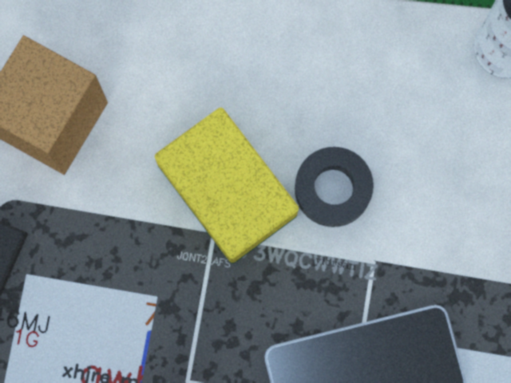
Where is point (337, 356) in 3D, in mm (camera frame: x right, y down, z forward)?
(65, 131, 1033)

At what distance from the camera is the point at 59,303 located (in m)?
1.048

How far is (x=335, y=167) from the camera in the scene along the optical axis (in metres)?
1.056

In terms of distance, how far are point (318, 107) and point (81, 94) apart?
20.6 cm

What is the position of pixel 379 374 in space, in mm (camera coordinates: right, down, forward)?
(98, 145, 1030)

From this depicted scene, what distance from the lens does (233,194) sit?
102.8cm

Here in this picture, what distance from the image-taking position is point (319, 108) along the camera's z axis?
3.535ft

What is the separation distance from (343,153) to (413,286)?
0.121m

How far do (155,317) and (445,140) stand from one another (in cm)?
27.8

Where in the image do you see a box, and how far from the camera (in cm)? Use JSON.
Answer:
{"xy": [47, 104], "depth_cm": 98.6}

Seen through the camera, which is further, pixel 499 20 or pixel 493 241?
pixel 493 241

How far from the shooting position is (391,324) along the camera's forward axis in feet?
3.403

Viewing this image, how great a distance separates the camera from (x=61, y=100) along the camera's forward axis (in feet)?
3.236

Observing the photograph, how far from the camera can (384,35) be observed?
1089 mm

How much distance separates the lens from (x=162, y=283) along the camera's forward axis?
1.051 metres

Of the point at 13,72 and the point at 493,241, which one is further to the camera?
the point at 493,241

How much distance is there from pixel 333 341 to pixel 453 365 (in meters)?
0.097
